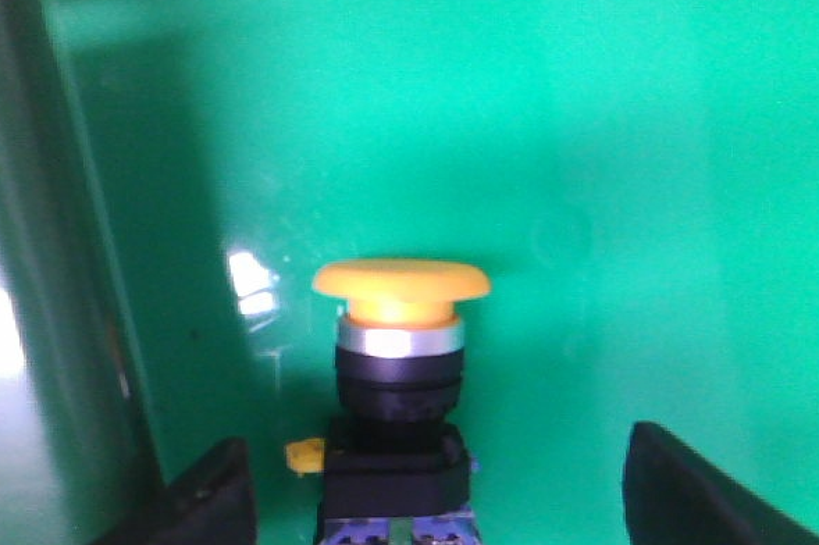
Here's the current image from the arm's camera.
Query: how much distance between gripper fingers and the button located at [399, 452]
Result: 0.7 inches
